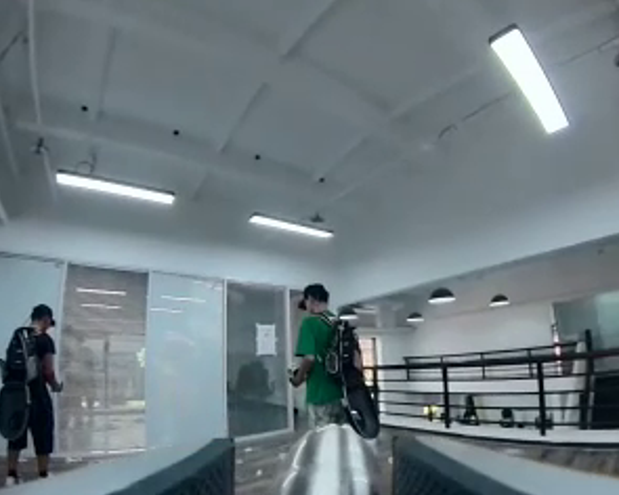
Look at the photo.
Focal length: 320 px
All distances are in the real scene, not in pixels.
Straight-line distance, point (219, 76) to point (28, 229): 3.09 m.
Straight-line distance, point (175, 378) to point (238, 26): 4.20 m.
Straight-line distance, point (156, 53) to point (95, 378): 3.78 m.
Judging by eye, point (219, 76) is 3.07 m from the camera.
From the camera's viewpoint, the farther of point (156, 53) and point (233, 273) is point (233, 273).
In the depth comparison of point (95, 378) and point (175, 378), the closer one is point (95, 378).
The estimated depth of point (238, 26) from the camera is 2.55 m.
